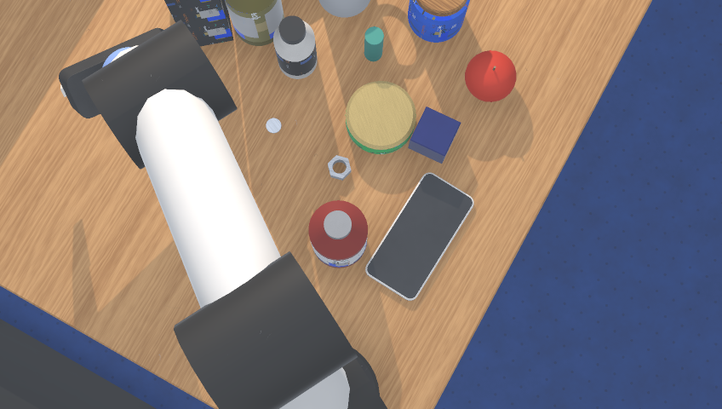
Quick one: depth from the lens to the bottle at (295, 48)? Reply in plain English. The depth is 119 cm.
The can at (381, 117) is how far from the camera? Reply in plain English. About 125 cm.
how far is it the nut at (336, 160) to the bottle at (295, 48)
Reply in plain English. 15 cm or so.
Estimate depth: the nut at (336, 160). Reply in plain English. Its depth is about 126 cm.
